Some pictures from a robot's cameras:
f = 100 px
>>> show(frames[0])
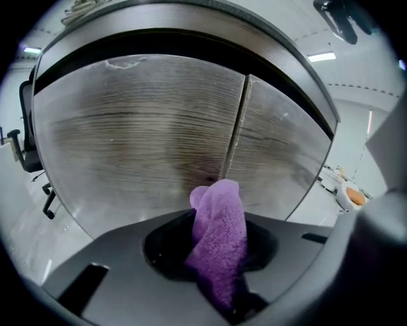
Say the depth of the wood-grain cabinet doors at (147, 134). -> 8.7 cm
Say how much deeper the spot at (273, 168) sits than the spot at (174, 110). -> 6.3 cm
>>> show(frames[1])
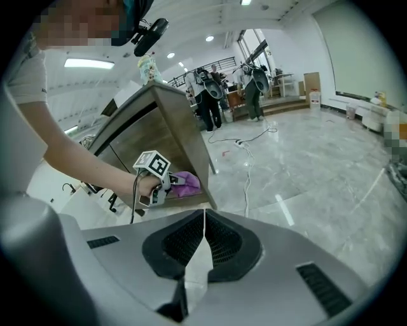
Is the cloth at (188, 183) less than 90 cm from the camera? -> Yes
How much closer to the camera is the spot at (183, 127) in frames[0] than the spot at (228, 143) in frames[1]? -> 133.7 cm
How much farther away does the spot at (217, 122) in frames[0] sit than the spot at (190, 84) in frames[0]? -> 2.2 cm
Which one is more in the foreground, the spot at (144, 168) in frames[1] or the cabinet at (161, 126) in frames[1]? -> The spot at (144, 168) in frames[1]
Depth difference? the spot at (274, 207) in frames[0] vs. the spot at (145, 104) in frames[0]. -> 14.1 cm
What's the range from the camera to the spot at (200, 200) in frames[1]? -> 54.5 cm
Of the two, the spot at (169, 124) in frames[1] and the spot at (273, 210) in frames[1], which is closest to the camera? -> The spot at (169, 124) in frames[1]
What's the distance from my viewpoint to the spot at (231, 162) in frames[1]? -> 101.6 cm
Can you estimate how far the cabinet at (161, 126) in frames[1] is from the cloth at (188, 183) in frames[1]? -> 25.4 cm
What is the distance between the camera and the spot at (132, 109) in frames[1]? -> 29.4 cm
